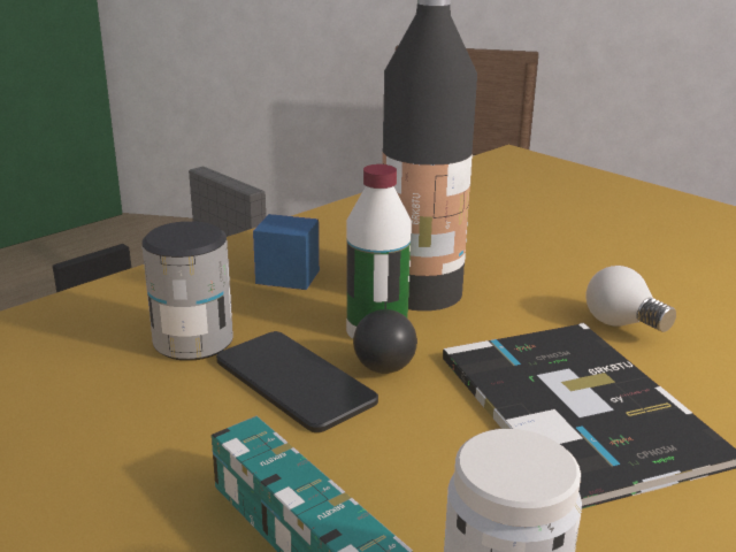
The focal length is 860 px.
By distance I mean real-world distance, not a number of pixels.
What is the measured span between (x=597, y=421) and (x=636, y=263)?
0.348 m

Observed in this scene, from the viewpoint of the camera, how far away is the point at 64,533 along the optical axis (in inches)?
22.74

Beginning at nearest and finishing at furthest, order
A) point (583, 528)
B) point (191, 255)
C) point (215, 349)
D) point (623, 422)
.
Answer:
1. point (583, 528)
2. point (623, 422)
3. point (191, 255)
4. point (215, 349)

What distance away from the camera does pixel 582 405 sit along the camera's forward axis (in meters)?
0.704

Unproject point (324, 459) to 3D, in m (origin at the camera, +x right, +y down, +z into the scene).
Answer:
(-0.033, 0.140, 0.652)

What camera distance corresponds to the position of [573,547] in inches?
16.77

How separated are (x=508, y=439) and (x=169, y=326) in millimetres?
406

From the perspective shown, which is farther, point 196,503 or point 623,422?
point 623,422

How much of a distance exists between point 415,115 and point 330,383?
25.7 cm

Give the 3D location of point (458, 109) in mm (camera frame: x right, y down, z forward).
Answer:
(83, -153, 788)

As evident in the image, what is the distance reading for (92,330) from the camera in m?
0.826

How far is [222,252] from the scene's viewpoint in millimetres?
755

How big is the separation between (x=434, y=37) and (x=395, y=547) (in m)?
0.463

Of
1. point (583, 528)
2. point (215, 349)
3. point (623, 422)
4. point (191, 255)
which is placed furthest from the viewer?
point (215, 349)

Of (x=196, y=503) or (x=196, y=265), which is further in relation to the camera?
(x=196, y=265)

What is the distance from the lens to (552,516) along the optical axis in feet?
1.327

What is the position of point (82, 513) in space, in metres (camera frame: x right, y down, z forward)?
(-0.199, 0.165, 0.595)

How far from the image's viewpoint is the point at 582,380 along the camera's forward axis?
0.739 meters

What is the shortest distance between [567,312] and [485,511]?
494 millimetres

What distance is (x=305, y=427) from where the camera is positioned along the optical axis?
68.5cm

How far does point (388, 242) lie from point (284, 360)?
14.1 cm

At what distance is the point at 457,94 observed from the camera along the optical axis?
78.1 cm
